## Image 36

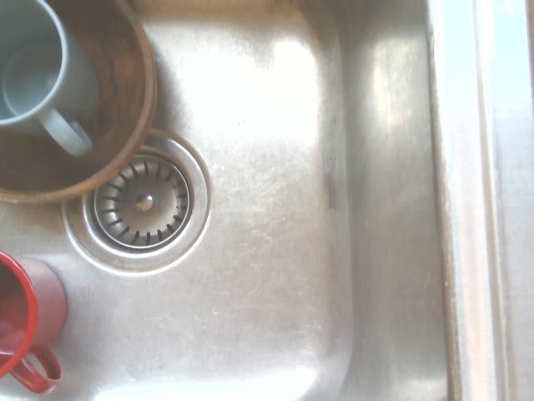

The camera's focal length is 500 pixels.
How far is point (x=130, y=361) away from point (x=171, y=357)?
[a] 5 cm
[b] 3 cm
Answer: [b] 3 cm
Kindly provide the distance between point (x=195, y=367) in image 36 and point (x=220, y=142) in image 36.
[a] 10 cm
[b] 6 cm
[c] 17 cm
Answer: [c] 17 cm
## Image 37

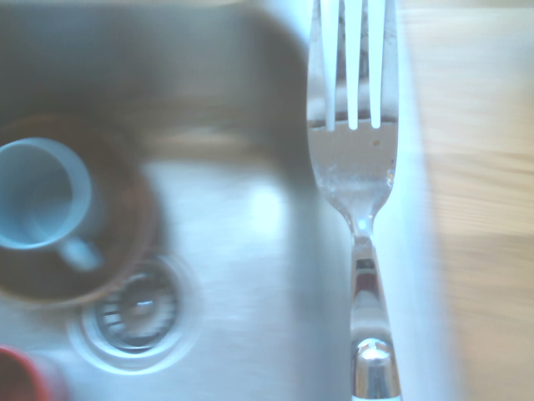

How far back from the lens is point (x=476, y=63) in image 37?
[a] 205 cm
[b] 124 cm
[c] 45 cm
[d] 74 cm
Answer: [c] 45 cm
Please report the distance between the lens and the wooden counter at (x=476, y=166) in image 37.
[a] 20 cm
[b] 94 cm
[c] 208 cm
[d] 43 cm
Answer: [d] 43 cm
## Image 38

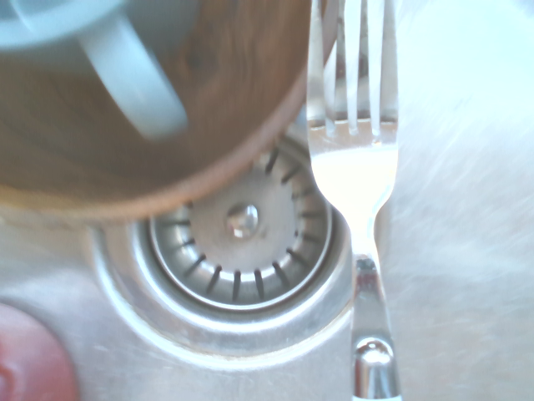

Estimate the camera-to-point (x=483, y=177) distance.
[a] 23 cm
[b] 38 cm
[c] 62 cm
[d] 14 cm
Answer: [a] 23 cm
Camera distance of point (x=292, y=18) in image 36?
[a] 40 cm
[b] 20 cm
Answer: [a] 40 cm
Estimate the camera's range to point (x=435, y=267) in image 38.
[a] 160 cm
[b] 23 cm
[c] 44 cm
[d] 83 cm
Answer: [b] 23 cm
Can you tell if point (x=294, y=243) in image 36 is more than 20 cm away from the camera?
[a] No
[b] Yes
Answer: [b] Yes
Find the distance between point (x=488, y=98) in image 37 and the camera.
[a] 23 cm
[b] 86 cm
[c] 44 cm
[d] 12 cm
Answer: [c] 44 cm
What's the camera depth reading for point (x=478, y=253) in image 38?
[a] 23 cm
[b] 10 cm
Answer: [a] 23 cm
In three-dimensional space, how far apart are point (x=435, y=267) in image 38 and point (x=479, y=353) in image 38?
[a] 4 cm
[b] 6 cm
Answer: [a] 4 cm
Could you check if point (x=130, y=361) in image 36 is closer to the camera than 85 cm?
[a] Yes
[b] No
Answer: [a] Yes
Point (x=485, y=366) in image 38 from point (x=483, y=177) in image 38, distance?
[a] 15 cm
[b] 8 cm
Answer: [b] 8 cm
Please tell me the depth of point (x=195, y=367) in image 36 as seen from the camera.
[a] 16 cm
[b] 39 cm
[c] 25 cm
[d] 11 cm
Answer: [b] 39 cm
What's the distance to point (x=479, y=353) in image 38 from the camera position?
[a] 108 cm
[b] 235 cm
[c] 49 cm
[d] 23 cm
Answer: [d] 23 cm
